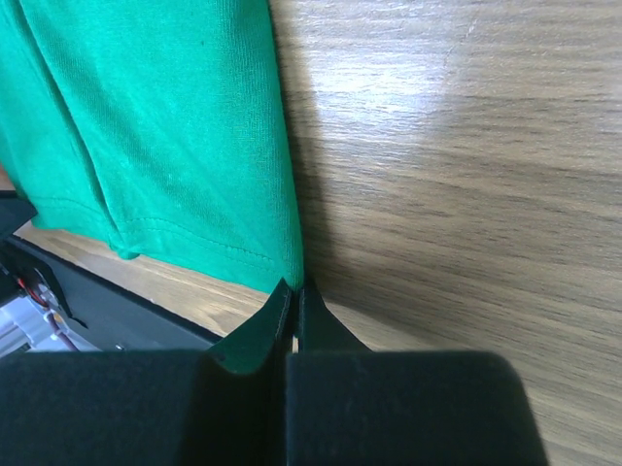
farther item, pixel (98,152) vs pixel (391,57)	pixel (98,152)
the green hem at (206,247) distance from viewpoint	7 inches
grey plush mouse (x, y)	grey plush mouse not found
pixel (597,59) depth from viewpoint	3 inches
